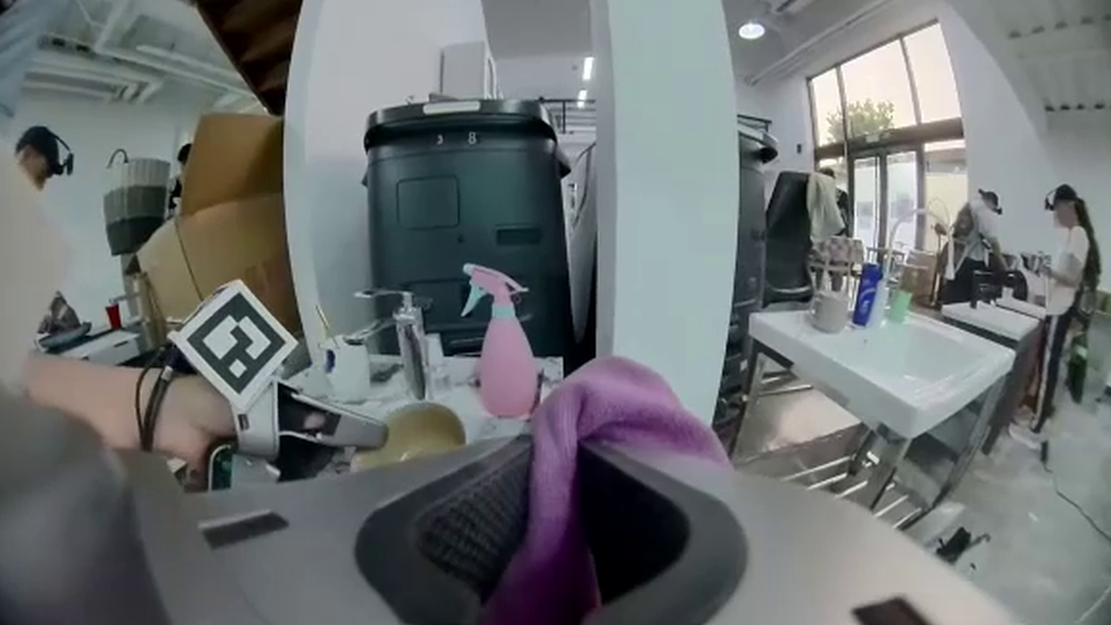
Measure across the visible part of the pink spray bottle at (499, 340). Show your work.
Real span: about 20.5 cm
Edges: (489, 268), (510, 416)
Span in the image = sqrt((510 - 489)^2 + (416 - 268)^2) = 149 px
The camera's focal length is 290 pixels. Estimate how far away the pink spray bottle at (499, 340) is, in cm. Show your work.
Distance from the camera = focal length * real span / span in the image = 290 * 20.5 / 149 = 39.9 cm
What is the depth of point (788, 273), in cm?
108.2
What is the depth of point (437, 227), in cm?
67.1
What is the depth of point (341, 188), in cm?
75.1
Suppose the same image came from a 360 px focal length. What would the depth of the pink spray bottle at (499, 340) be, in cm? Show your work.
Distance from the camera = focal length * real span / span in the image = 360 * 20.5 / 149 = 49.5 cm
